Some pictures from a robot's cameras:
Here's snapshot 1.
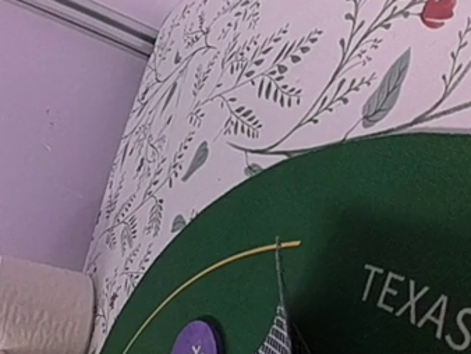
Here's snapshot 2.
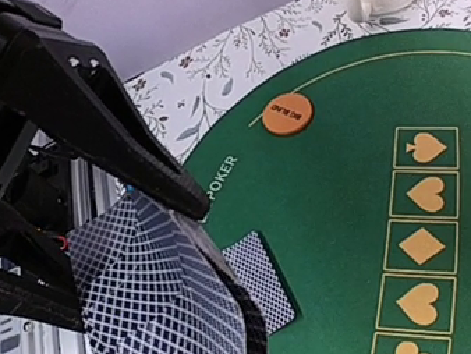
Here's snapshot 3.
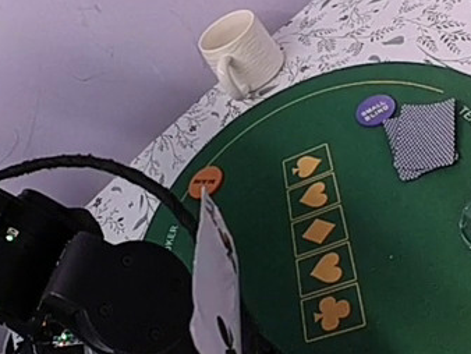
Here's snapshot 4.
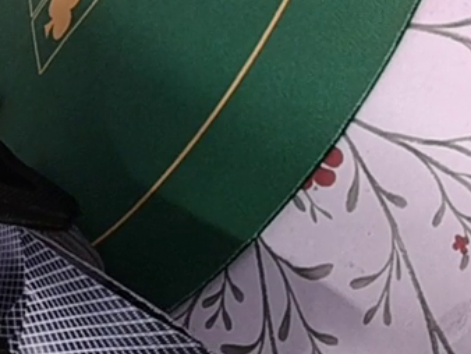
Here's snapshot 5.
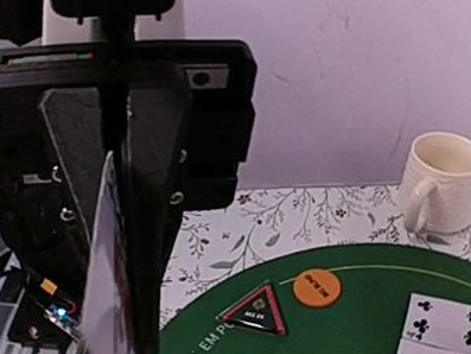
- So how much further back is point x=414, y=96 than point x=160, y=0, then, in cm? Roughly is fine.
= 48
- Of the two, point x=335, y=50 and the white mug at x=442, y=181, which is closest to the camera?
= white mug at x=442, y=181
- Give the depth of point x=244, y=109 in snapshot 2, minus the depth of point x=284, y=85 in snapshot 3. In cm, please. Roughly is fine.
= -17
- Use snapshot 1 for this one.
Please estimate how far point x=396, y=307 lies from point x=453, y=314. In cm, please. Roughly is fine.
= 2
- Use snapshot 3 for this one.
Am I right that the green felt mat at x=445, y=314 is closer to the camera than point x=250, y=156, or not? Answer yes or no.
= Yes.
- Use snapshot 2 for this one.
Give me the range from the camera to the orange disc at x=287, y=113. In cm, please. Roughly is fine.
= 45
